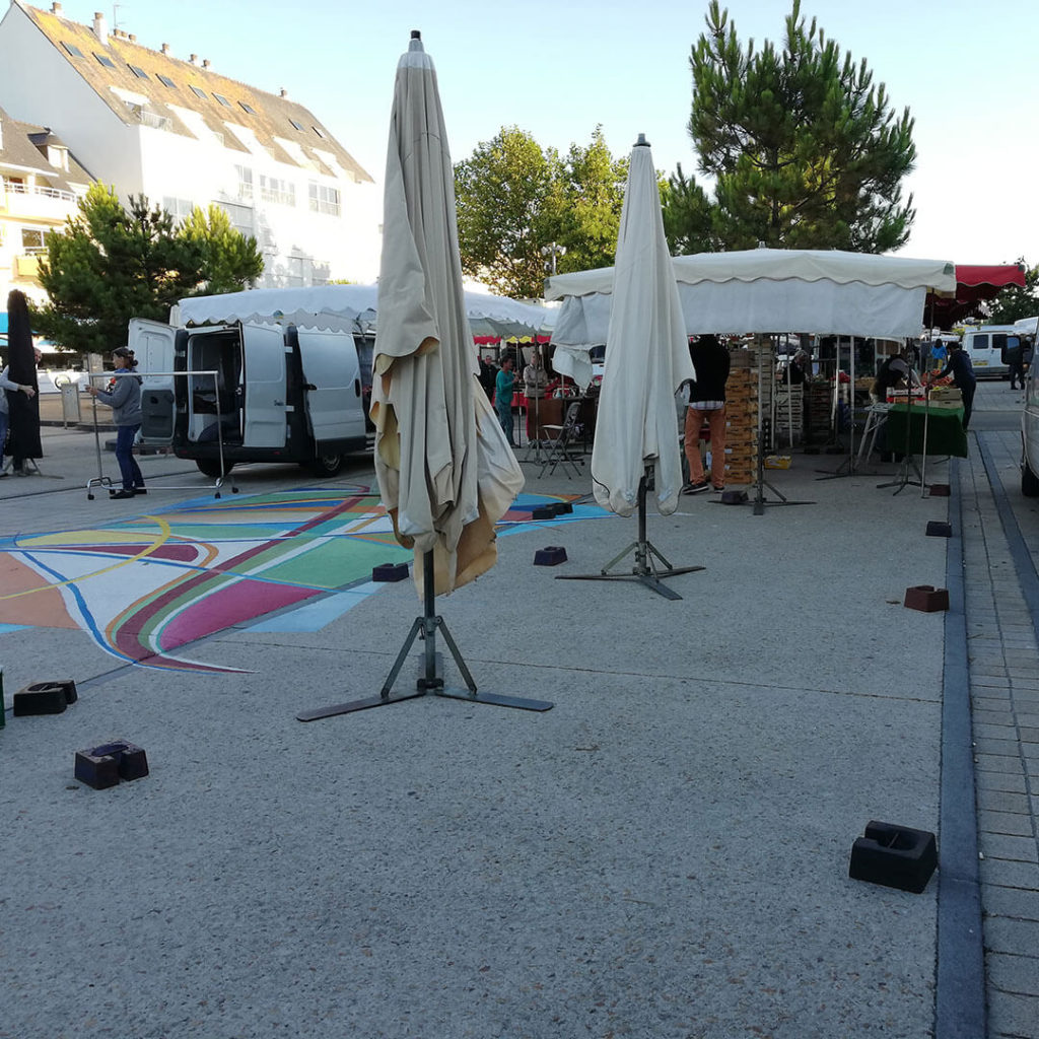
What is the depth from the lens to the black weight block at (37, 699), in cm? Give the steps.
Opposite edges: (13, 702), (66, 697)
Physical size across the view ≈ 24.8 cm
Size in pixels = √((66 - 13)² + (702 - 697)²) = 53 px
Focal length ≈ 1030 px
Depth = focal length × physical size / size in pixels = 1030 × 24.8 / 53 = 482.0 cm
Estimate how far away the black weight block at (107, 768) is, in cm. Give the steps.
Opposite edges: (74, 774), (146, 755)
Physical size across the view ≈ 29.1 cm
Size in pixels = √((146 - 74)² + (774 - 755)²) = 74 px
Depth = focal length × physical size / size in pixels = 1030 × 29.1 / 74 = 405.0 cm
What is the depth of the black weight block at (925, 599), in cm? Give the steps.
Opposite edges: (903, 600), (948, 600)
Physical size across the view ≈ 28.4 cm
Size in pixels = 948 - 903 = 45 px
Depth = focal length × physical size / size in pixels = 1030 × 28.4 / 45 = 650.0 cm
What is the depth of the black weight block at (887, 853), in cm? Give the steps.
Opposite edges: (852, 846), (937, 866)
Physical size across the view ≈ 26.5 cm
Size in pixels = √((937 - 852)² + (866 - 846)²) = 87 px
Depth = focal length × physical size / size in pixels = 1030 × 26.5 / 87 = 313.7 cm
